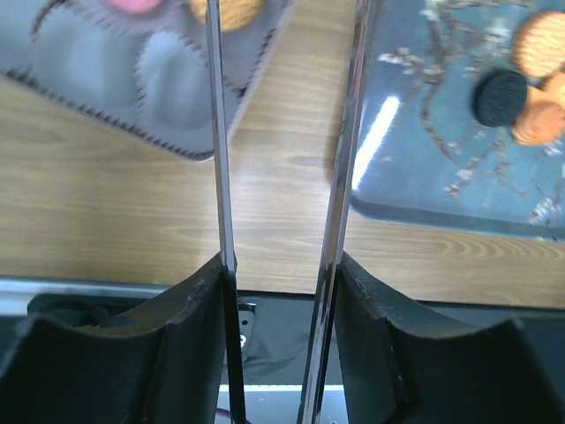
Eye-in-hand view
| measured depth of point (337, 46) | 0.264 m |
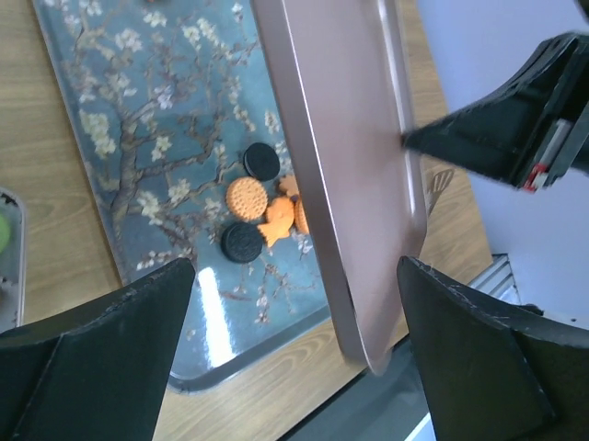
| measured depth of point (56, 177) | 0.306 m |
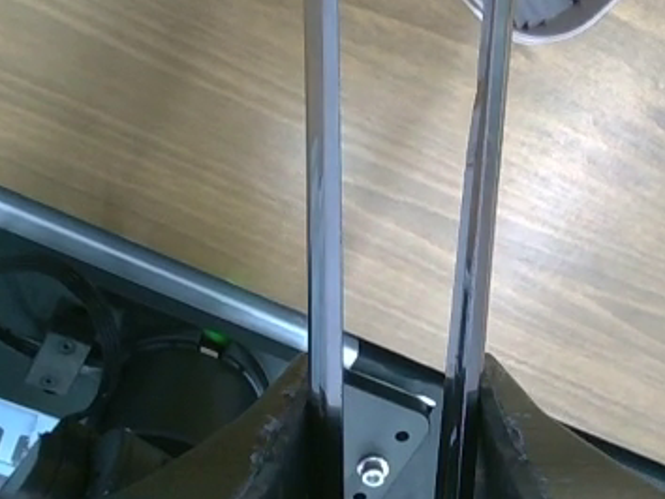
| measured depth of point (81, 278) | 0.291 m |
